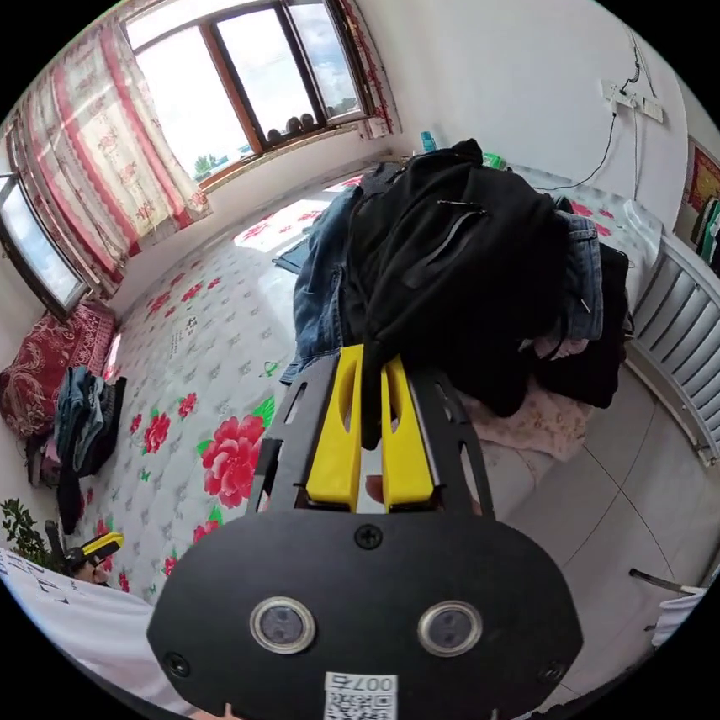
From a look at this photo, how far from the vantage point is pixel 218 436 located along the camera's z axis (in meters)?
0.503

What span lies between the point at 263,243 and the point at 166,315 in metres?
0.660

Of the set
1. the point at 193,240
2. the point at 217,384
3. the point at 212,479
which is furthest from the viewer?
the point at 193,240

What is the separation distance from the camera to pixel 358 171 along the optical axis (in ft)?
5.471

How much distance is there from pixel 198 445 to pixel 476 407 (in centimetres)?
64.9

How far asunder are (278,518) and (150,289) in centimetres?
205.6

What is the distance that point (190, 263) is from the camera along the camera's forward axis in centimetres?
133.5

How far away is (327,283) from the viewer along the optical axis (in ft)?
1.451

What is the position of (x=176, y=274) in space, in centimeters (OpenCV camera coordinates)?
(-132.3, -60.7, 131.5)

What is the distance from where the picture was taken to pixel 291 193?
1.579m

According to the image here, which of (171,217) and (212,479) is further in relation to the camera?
(171,217)

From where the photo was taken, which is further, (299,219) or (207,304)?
(299,219)

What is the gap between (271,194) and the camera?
1500mm

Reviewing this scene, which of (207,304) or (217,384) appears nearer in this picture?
(217,384)

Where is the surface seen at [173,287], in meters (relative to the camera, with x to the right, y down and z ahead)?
(-1.216, -0.468, 1.202)

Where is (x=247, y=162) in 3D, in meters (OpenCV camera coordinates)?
(-0.865, -1.514, 1.299)

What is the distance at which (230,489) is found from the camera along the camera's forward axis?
420mm

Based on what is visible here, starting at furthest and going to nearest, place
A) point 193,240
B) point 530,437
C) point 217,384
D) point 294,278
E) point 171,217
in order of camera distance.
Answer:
point 193,240 → point 171,217 → point 294,278 → point 217,384 → point 530,437

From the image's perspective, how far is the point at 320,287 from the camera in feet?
1.454

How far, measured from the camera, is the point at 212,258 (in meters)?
1.236

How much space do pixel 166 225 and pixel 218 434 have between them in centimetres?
161.9

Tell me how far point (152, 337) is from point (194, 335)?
0.421 meters

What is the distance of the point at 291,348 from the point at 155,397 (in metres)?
0.593
